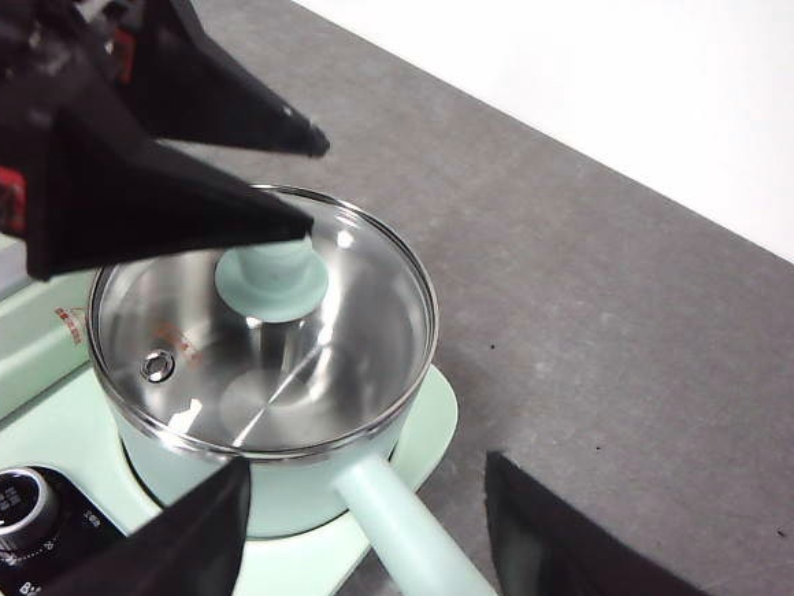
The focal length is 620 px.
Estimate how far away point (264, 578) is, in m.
0.294
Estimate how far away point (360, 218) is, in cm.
32.3
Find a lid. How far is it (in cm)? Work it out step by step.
Location: (166, 348)
Endpoints: (120, 410), (415, 258)
Apparent span = √((415 − 120)² + (410 − 258)²) = 332 px
Physical span ≈ 15.5 cm
Depth = focal length × physical span / apparent span = 620 × 15.5 / 332 = 28.9 cm
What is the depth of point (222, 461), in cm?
24.0
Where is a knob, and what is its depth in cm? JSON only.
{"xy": [14, 506], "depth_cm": 27.9}
